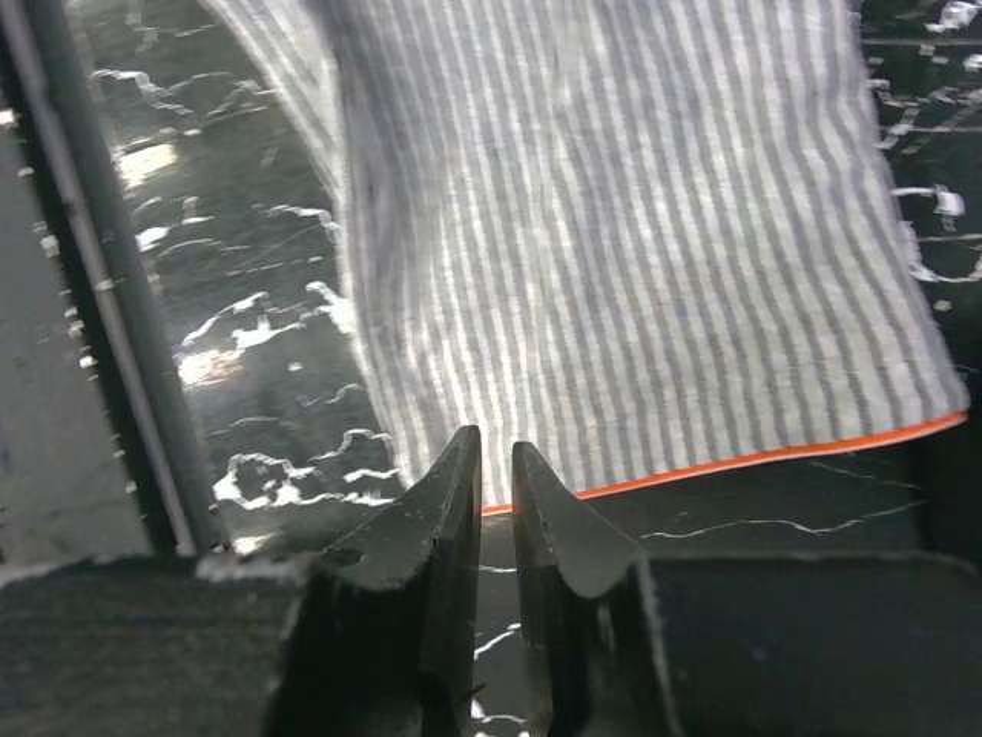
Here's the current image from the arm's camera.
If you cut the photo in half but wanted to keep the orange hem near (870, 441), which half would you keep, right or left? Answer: right
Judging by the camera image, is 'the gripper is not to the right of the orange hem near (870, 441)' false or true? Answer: true
